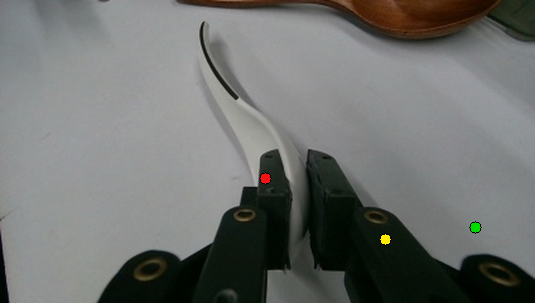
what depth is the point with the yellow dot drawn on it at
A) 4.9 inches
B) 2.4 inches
B) 2.4 inches

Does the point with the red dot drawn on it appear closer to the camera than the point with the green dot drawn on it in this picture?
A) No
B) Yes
B) Yes

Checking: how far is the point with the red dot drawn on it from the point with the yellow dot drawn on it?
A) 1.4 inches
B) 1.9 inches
A) 1.4 inches

